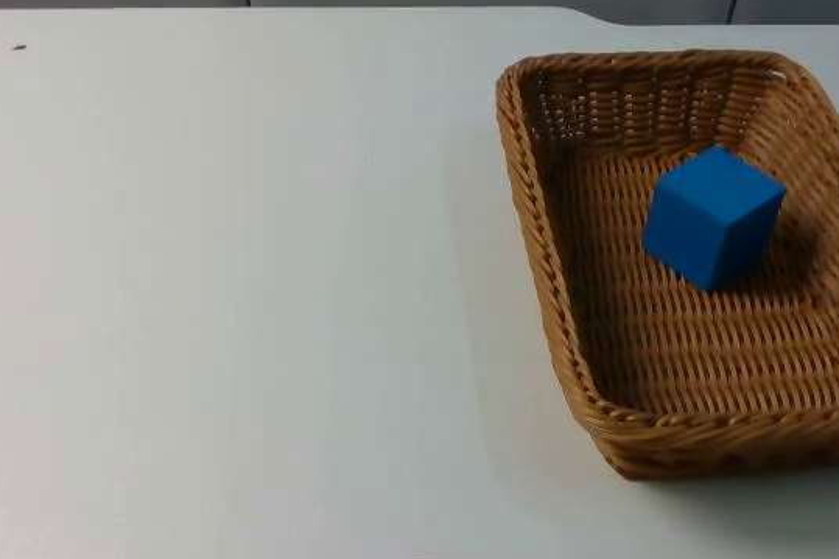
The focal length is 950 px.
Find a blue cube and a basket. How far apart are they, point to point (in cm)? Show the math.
Blue cube: at (716, 206), depth ≈ 51.7 cm
Basket: at (824, 358), depth ≈ 51.8 cm
Offset across the image ≈ 10.1 cm
Depth offset = 51.8 - 51.7 = 0.1 cm
Straight-line distance = sqrt(offset across the image^2 + depth offset^2) = sqrt(10.1^2 + 0.1^2) = 10.1 cm
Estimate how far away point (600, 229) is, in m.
0.584
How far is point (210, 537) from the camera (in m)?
0.447
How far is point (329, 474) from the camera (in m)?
0.472
